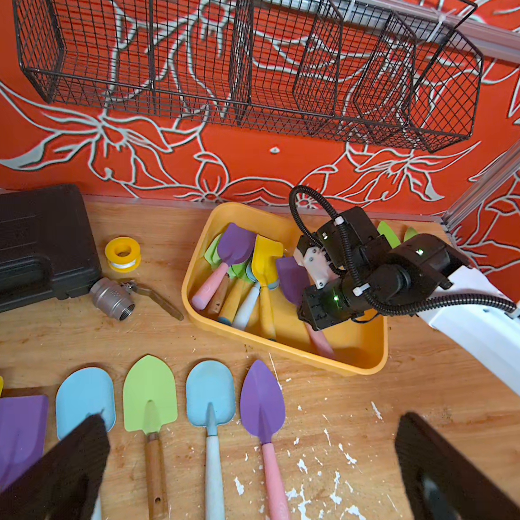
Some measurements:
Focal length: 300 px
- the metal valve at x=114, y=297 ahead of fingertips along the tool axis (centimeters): 33
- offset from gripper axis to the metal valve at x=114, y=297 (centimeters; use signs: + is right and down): [-21, 18]
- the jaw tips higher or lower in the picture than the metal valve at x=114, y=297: lower
